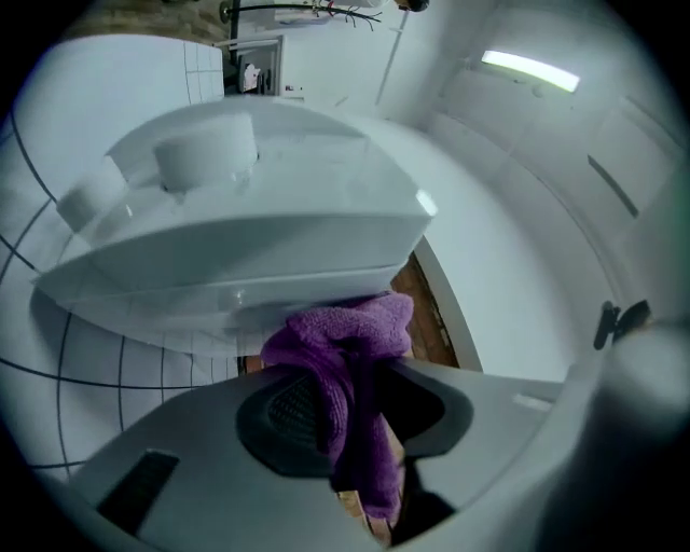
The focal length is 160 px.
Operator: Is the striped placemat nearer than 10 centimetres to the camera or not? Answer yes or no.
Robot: The camera can't see the striped placemat from here.
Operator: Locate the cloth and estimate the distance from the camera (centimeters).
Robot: (x=347, y=337), 8 centimetres
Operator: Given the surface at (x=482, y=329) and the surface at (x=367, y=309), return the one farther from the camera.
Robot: The surface at (x=482, y=329) is deeper.
